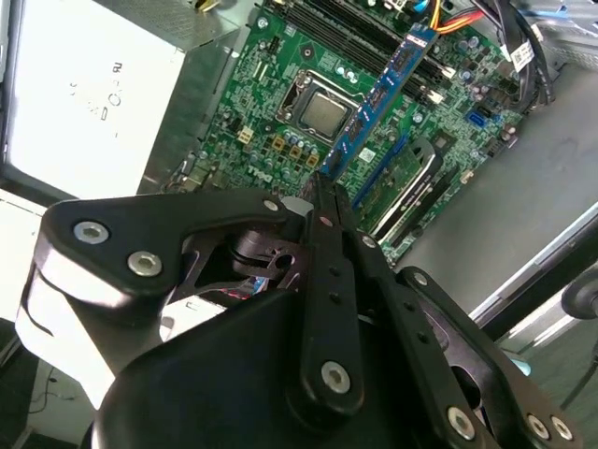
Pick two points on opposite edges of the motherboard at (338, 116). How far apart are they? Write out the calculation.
Physical size ≈ 24.9 cm
Opposite edges: (228, 80), (481, 163)
Size in pixels = sqrt((481 - 228)^2 + (163 - 80)^2) = 266 px
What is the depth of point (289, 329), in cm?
8.0
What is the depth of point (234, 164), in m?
0.370
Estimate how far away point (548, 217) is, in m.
0.260
